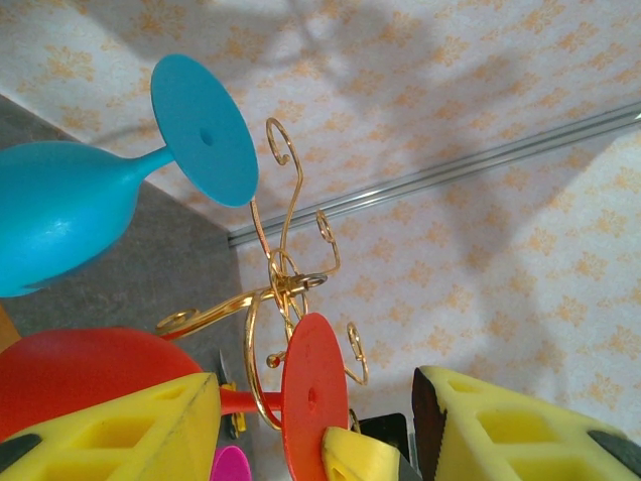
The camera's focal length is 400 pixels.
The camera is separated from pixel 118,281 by 558 mm.
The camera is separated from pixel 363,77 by 570 mm.
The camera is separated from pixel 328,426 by 180 mm.
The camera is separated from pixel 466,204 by 853 mm.
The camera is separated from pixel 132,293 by 580 mm.
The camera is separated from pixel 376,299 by 856 mm.
